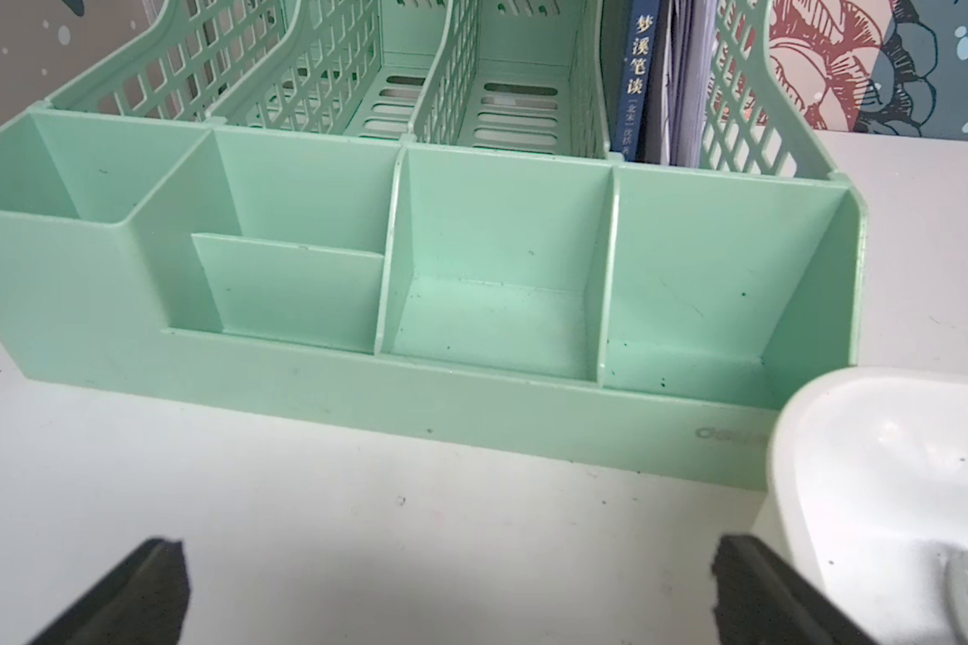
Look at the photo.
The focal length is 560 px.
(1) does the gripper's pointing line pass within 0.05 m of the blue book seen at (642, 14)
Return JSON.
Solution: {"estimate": false}
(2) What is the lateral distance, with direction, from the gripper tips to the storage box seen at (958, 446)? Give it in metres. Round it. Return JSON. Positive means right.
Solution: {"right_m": 0.16}
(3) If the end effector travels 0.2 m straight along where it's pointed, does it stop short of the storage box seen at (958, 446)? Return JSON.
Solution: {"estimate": false}
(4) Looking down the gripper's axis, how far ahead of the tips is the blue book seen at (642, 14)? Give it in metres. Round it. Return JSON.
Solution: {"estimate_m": 0.14}
